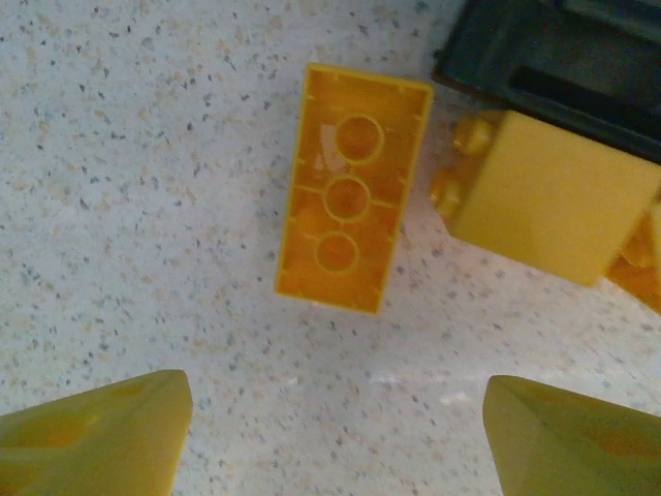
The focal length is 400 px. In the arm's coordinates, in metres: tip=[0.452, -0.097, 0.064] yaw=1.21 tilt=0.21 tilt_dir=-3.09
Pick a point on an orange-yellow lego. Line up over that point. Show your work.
Orange-yellow lego: at (352, 186)
Going straight down, the gripper lands at: (349, 305)
Error right in the picture ≈ 0.002 m
Error up in the picture ≈ 0.045 m
Picture right, in the arm's axes = (cos(yaw), sin(yaw)) = (cos(1.21), sin(1.21)) = (0.353, 0.936)
Picture up, in the arm's axes = (-sin(yaw), cos(yaw)) = (-0.936, 0.353)
Move = error right × picture right + error up × picture up = 0.002 × (0.353, 0.936) + 0.045 × (-0.936, 0.353) = (-0.041, 0.018) m
Goal = tip + move = (0.452, -0.097) + (-0.041, 0.018) = (0.411, -0.079) m
Distance to move = √((-0.041)² + 0.018²) = 0.045 m
Lined up already (within 0.02 m)? 0.045 ≥ 0.02, so no
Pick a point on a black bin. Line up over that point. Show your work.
Black bin: at (559, 53)
Going straight down, the gripper lands at: (349, 305)
Error right in the picture ≈ 0.044 m
Error up in the picture ≈ 0.073 m
Picture right, in the arm's axes = (cos(yaw), sin(yaw)) = (cos(1.21), sin(1.21)) = (0.353, 0.936)
Picture up, in the arm's axes = (-sin(yaw), cos(yaw)) = (-0.936, 0.353)
Move = error right × picture right + error up × picture up = 0.044 × (0.353, 0.936) + 0.073 × (-0.936, 0.353) = (-0.053, 0.067) m
Goal = tip + move = (0.452, -0.097) + (-0.053, 0.067) = (0.399, -0.030) m
Distance to move = √((-0.053)² + 0.067²) = 0.085 m
Lined up already (within 0.02 m)? 0.085 ≥ 0.02, so no
